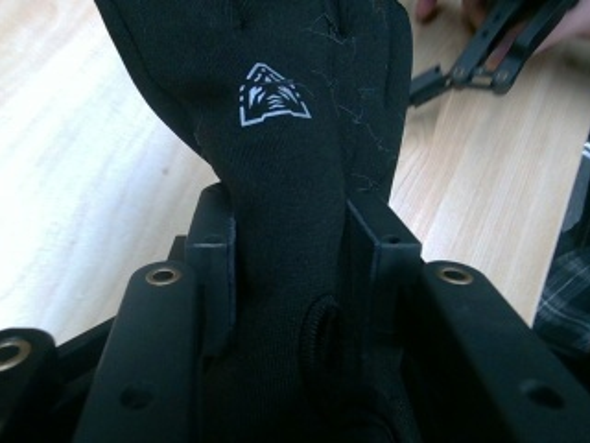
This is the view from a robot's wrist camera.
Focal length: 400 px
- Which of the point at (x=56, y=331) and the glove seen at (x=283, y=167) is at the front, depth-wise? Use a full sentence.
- Out of the point at (x=56, y=331) and the glove seen at (x=283, y=167), closest to the camera is the glove seen at (x=283, y=167).
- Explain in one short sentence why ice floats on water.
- Ice floats because it is less dense than liquid water.
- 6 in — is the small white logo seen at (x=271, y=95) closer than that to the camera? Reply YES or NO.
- YES
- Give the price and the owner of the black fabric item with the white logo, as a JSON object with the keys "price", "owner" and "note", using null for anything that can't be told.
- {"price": null, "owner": null, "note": "The photo doesn't show what the item cost or who owns it."}
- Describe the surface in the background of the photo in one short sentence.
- It is a smooth, light-coloured surface with a wood grain.
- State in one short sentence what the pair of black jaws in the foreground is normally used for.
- They are used for gripping and holding objects.
